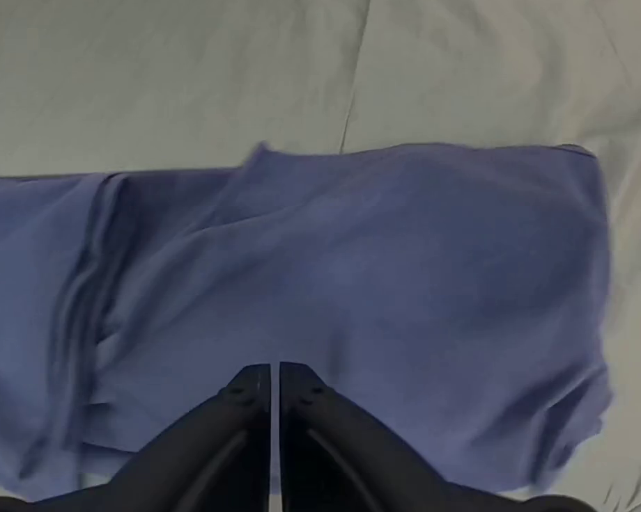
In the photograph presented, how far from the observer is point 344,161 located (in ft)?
0.684

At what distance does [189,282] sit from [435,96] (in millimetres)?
181

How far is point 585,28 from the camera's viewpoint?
0.836ft

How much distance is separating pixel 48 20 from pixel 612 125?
0.496 m

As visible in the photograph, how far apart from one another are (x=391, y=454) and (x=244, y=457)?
0.099 feet

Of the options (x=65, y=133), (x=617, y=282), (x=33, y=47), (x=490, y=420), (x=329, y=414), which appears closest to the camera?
(x=329, y=414)

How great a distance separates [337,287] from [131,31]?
10.33 inches

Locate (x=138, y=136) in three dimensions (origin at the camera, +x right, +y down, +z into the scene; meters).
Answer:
(-0.113, -0.074, 0.222)

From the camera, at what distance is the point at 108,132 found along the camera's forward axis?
0.224 meters

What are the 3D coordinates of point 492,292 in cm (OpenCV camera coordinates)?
(8.0, 1.8, 17.6)

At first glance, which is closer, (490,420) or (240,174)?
(490,420)

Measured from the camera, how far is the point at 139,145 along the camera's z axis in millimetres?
220

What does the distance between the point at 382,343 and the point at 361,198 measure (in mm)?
68

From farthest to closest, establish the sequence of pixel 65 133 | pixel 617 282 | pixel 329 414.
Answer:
pixel 65 133 > pixel 617 282 > pixel 329 414

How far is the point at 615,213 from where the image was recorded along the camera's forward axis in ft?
0.649

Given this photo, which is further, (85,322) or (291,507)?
(85,322)

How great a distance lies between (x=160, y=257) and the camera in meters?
0.186

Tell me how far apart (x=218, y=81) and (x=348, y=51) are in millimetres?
90

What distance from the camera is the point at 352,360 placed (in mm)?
172

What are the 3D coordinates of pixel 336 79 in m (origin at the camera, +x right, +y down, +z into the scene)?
(0.012, -0.110, 0.232)

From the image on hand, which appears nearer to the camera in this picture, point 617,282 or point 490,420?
point 490,420

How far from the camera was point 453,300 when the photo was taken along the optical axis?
176 mm

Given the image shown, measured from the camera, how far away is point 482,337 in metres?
0.173
